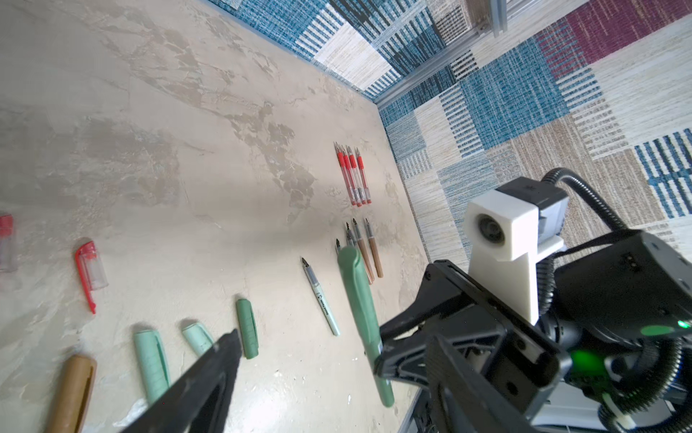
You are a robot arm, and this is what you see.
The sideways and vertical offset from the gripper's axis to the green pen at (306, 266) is 35mm to the left and 147mm down.
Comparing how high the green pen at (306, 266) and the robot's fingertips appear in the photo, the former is higher.
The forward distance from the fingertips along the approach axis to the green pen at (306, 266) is 228mm.
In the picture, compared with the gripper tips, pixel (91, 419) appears lower.
